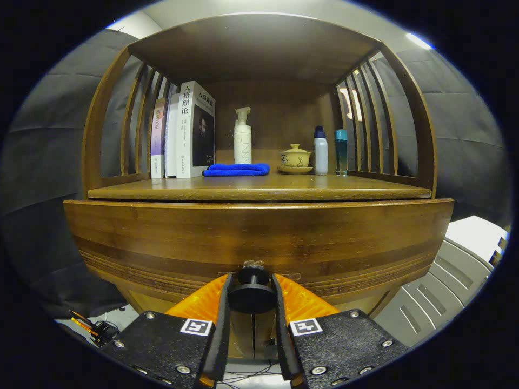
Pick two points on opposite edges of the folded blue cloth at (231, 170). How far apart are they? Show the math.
True size ≈ 14.0 cm
Opposite edges: (206, 170), (269, 170)
Size in the image = 269 − 206 = 63 px
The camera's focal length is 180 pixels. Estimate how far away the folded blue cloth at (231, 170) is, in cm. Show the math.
Distance = focal length × true size ÷ size in the image = 180 × 14.0 ÷ 63 = 40.0 cm
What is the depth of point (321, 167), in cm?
40.2
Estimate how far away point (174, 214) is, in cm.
14.1
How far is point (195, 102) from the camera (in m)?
0.327
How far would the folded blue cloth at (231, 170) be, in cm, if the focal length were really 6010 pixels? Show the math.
Distance = focal length × true size ÷ size in the image = 6010 × 14.0 ÷ 63 = 1335.6 cm
